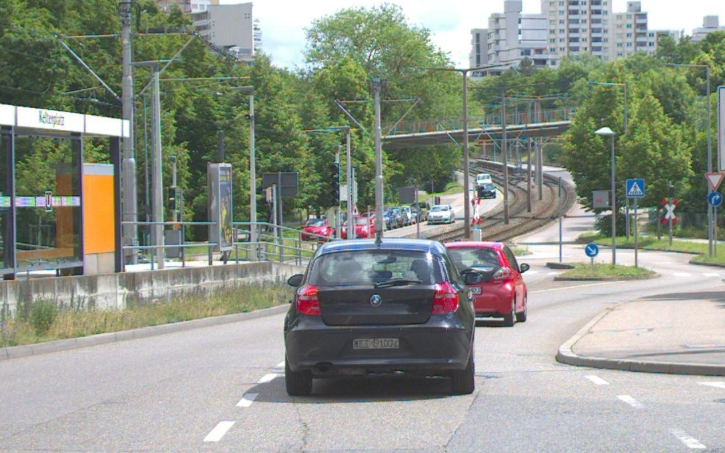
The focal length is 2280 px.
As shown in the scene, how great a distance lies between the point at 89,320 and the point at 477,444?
1636 centimetres

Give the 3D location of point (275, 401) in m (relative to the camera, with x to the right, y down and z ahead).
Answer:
(-0.77, 1.53, 20.16)

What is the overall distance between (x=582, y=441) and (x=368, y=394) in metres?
4.92

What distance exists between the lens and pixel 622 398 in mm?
20033

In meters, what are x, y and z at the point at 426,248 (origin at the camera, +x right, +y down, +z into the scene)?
(0.56, 0.19, 19.98)

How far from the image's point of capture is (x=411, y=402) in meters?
20.0

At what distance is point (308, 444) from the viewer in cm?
1646

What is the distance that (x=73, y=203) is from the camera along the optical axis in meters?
37.3

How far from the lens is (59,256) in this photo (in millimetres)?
36664

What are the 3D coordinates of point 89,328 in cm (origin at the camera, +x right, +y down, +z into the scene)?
(-366, 136, 3084)

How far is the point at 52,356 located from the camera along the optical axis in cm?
2741

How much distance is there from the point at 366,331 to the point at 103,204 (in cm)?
2006

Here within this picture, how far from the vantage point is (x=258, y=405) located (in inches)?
773

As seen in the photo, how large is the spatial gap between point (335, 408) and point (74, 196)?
1842cm

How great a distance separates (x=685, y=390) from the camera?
21.1m

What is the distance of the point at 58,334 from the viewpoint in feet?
97.5
